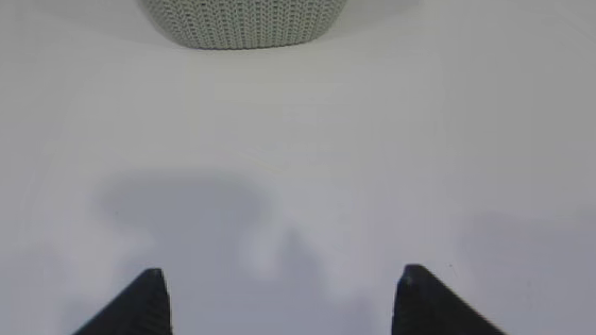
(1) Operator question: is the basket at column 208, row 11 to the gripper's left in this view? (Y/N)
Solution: Y
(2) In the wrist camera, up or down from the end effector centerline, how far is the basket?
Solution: 3.2 centimetres up
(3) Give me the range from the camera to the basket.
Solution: 31.0 centimetres
